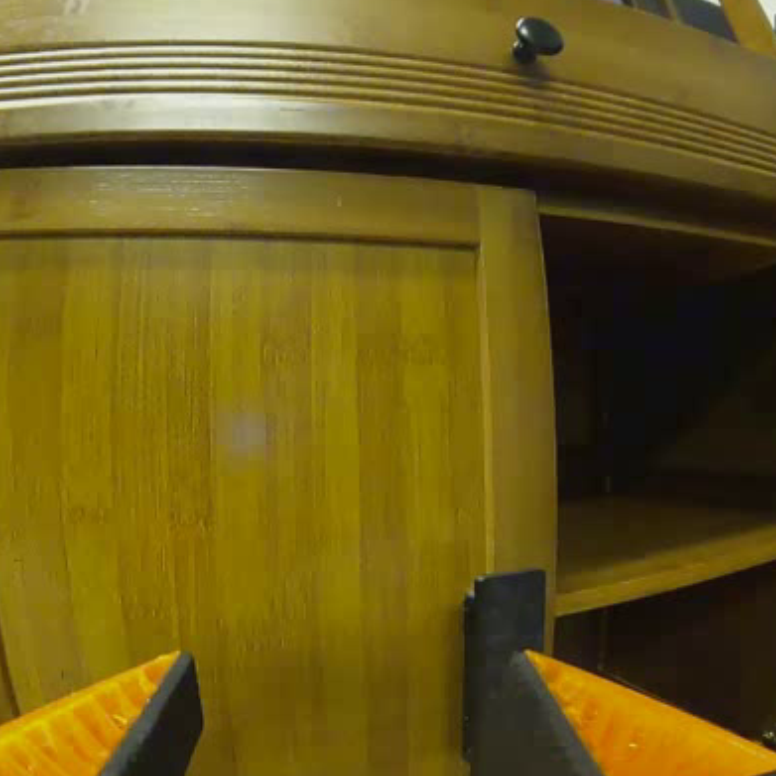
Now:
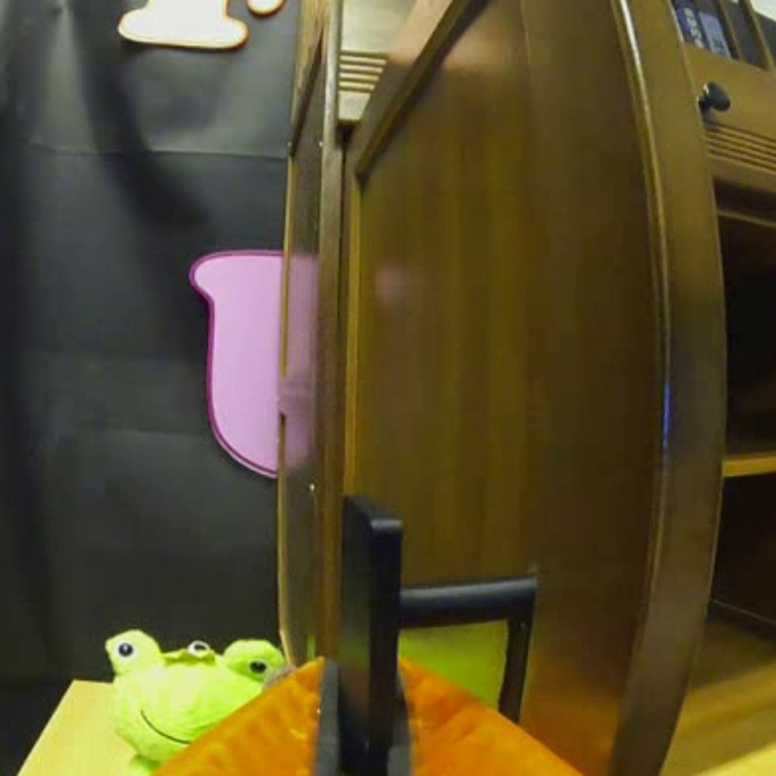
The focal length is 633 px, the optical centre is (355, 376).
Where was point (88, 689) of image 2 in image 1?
out of view
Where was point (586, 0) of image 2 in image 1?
moved
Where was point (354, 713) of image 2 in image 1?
on the gripper
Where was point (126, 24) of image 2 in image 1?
out of view
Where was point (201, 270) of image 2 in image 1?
out of view
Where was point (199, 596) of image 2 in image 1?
hidden
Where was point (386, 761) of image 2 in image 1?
on the gripper
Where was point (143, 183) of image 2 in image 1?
out of view
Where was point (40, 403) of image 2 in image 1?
out of view
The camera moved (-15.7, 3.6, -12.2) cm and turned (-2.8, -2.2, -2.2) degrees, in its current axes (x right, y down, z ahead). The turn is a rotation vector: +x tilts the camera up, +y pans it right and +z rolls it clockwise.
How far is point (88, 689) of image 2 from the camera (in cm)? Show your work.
Match in image 1: out of view, so can't triangulate
Estimated depth ≈ 62.5 cm
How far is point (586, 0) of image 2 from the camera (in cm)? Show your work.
Match in image 1: it moved, so can't triangulate
Estimated depth ≈ 11.4 cm
